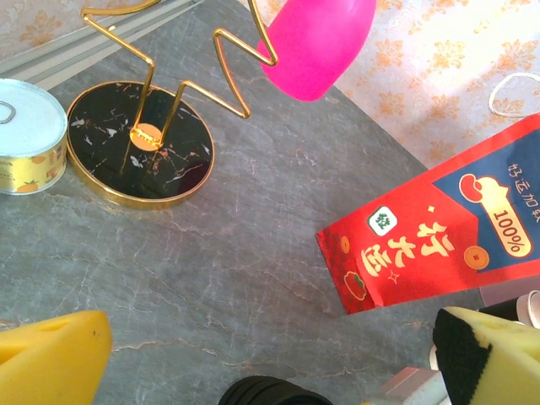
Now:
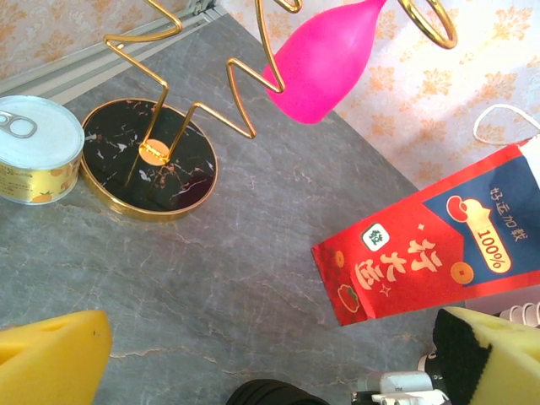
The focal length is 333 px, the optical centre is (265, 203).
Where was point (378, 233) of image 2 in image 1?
[385, 216]
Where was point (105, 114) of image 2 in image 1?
[93, 98]
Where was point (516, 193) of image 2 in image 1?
[538, 169]
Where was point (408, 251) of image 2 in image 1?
[418, 234]
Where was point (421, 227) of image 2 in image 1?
[431, 209]
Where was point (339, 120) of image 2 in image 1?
[345, 99]
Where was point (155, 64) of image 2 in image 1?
[147, 45]
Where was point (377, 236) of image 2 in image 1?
[384, 220]
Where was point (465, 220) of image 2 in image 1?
[479, 200]
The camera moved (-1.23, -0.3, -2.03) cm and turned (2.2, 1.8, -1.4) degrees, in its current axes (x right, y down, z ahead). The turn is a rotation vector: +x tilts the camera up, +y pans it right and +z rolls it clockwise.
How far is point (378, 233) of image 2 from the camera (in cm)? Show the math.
In image 1: (385, 216)
Lens distortion: small
Without the rotation = (385, 216) rotated by (-2.2, -1.8, 1.4) degrees = (373, 231)
Shift in x = 373 - 378 = -5 px, too small to triangulate
Depth ~ 37.5 cm
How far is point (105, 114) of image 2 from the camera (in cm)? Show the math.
In image 1: (93, 98)
Lens distortion: small
Without the rotation = (93, 98) rotated by (-2.2, -1.8, 1.4) degrees = (84, 106)
Shift in x = 84 - 105 = -21 px
Pixels from centre = 84 - 265 = -181 px
Depth = (focal length * move right - pixels from centre * move ahead) / shift = (333 * (-1.23) - (-181) * (-2.03)) / (-21) = (-409.59 - 367.43) / (-21) = -777.02 / (-21) = 37.0 cm
